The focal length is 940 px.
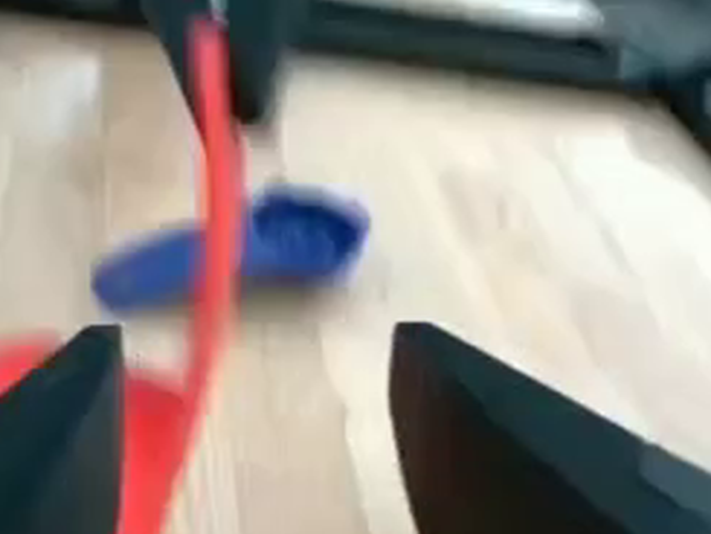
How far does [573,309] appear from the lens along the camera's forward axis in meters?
0.467

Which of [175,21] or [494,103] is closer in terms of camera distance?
[175,21]

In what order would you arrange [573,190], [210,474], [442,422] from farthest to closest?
1. [573,190]
2. [210,474]
3. [442,422]

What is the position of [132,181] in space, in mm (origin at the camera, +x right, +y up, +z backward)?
(-108, 41, -440)

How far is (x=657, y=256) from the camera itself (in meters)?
0.526

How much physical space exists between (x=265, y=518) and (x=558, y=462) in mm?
260

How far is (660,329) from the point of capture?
47.6cm

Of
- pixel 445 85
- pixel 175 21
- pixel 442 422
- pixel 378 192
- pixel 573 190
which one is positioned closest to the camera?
pixel 442 422

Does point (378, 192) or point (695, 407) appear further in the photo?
point (378, 192)

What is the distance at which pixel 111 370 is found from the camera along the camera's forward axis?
0.089m

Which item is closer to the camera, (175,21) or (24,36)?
(175,21)

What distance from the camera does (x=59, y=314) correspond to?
14.17 inches

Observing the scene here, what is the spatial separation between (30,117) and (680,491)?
43.5cm

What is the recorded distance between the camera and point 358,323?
414mm

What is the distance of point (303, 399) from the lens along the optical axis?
0.369m

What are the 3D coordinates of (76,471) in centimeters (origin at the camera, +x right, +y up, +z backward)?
(-2.2, -1.6, -7.4)

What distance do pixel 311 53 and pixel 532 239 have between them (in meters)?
0.189

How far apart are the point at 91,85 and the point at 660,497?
1.538ft

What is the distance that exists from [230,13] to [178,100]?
14.59 inches

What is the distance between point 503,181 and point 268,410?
0.234 metres

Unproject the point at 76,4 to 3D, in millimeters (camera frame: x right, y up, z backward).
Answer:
(-166, 157, -535)

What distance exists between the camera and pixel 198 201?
0.444 meters

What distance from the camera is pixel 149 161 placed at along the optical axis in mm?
457
